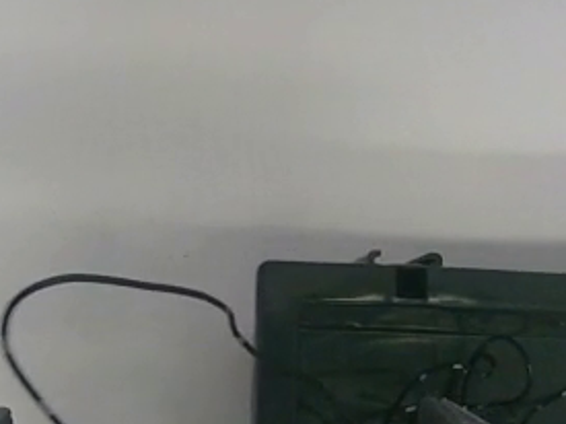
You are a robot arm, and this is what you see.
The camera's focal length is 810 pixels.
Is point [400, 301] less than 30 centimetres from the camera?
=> yes
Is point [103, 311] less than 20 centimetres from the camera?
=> no
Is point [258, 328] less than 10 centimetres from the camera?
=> no
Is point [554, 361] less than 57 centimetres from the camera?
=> yes
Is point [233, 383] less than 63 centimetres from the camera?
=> yes
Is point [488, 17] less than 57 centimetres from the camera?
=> yes
